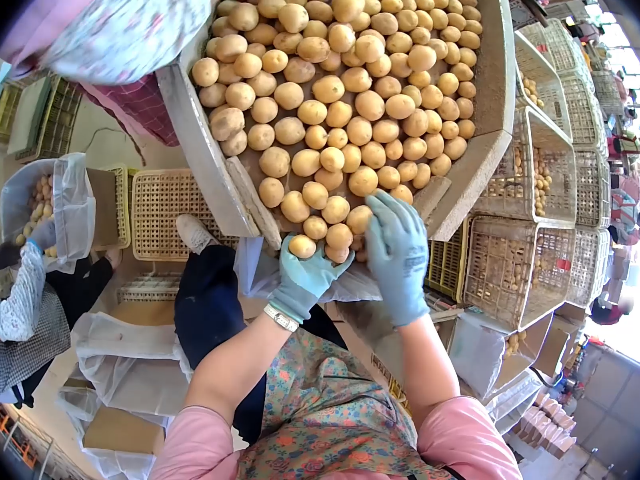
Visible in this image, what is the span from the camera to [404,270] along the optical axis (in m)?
0.305

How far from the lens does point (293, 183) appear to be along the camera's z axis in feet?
1.401

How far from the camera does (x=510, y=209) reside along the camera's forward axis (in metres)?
0.595

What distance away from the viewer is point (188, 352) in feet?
1.271

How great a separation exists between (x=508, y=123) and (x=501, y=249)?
0.497 m

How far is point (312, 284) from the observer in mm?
431

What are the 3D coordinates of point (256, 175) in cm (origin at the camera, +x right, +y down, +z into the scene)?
(-10.5, -10.6, 38.9)

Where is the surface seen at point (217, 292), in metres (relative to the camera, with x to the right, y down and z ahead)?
(-0.206, 0.104, 0.459)

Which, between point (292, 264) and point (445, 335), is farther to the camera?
point (445, 335)

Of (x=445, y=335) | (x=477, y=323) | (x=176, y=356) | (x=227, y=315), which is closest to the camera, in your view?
(x=227, y=315)

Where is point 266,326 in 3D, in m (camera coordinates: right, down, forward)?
(-0.088, 0.140, 0.379)

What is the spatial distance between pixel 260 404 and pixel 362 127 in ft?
1.770

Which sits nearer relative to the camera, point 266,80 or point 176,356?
point 266,80

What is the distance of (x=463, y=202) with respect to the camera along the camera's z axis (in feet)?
1.218

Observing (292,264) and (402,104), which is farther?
(292,264)

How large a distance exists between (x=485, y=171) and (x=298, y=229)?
368 millimetres

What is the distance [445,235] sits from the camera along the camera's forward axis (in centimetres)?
38.6

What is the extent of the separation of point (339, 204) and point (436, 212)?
0.176 meters

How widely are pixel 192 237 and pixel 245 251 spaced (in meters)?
0.416

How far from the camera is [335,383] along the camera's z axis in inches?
20.65

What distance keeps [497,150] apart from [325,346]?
744mm

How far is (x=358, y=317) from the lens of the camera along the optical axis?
979 millimetres

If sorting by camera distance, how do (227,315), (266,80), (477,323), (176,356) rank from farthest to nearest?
(477,323), (176,356), (227,315), (266,80)
